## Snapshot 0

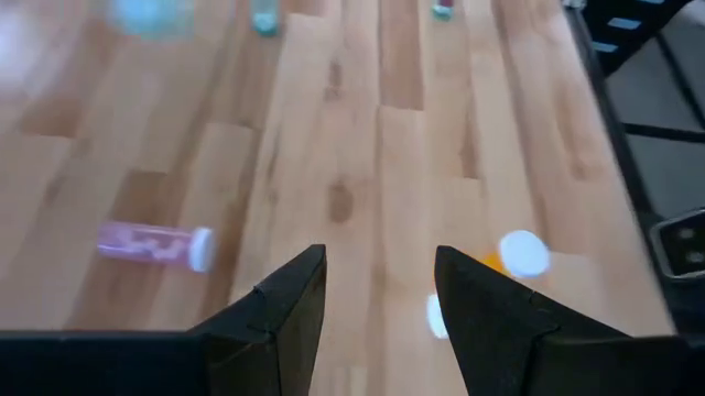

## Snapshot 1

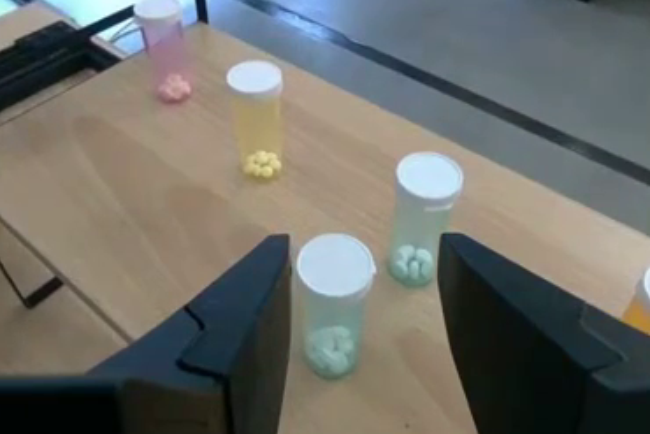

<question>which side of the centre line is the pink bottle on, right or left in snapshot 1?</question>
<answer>left</answer>
